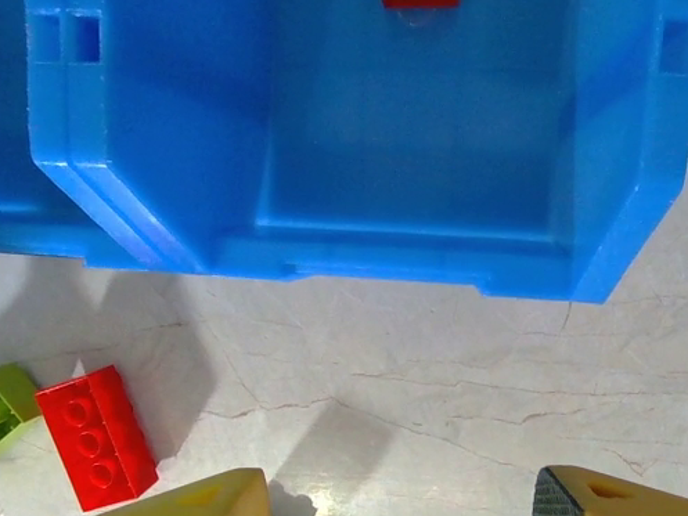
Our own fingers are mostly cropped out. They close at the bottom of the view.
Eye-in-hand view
Tell me how much farther the gripper must advance to line up with the blue bin near column 622, row 125. 76 mm
Am I to the right of the loose red brick near column 96, row 436, meaning I should slide left? yes
Work out how much the end effector should move sideways and vertically to point at the blue bin near column 622, row 125. 57 mm right, 50 mm up
